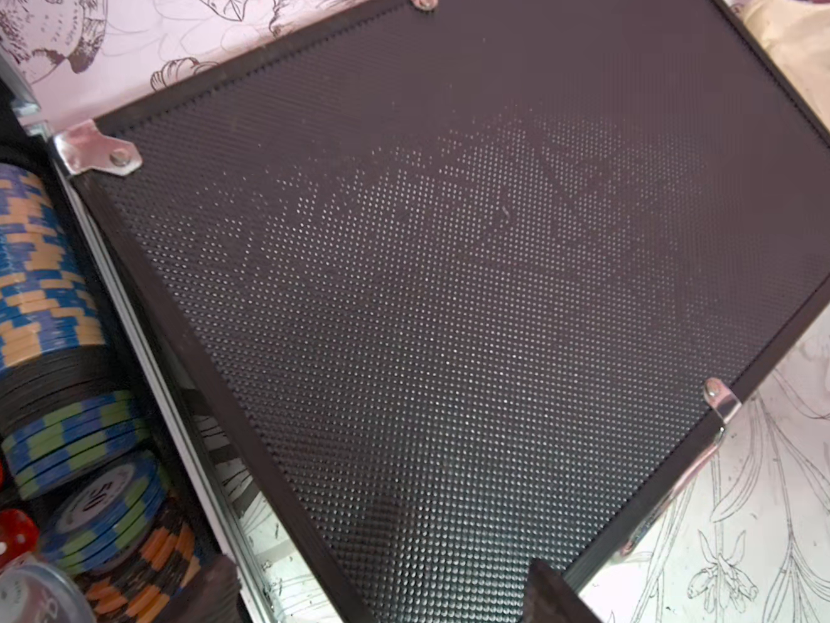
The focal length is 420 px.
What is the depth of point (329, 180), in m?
0.141
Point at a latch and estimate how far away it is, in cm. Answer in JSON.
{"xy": [89, 152], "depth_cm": 12.7}
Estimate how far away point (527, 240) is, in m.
0.154
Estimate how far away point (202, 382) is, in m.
0.119
